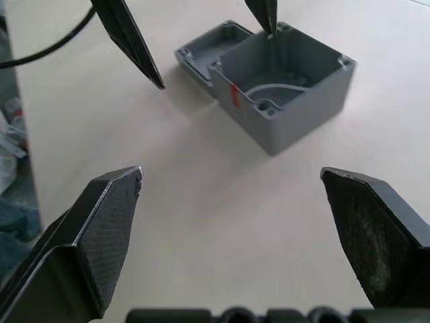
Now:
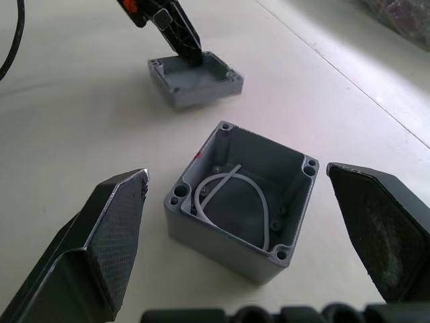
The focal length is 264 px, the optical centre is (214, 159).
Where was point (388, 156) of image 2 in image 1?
out of view
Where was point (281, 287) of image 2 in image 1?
hidden
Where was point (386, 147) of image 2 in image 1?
out of view
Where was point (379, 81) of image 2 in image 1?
out of view
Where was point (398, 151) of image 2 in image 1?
out of view
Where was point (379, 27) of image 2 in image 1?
out of view
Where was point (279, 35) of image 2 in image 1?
out of view
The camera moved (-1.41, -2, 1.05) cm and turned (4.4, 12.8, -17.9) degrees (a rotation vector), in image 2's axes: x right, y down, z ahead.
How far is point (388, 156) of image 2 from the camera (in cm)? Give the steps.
Match in image 1: out of view, so can't triangulate
Depth ≈ 23.0 cm
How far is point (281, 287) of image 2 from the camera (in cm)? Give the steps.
Match in image 1: hidden, so can't triangulate
Depth ≈ 15.1 cm
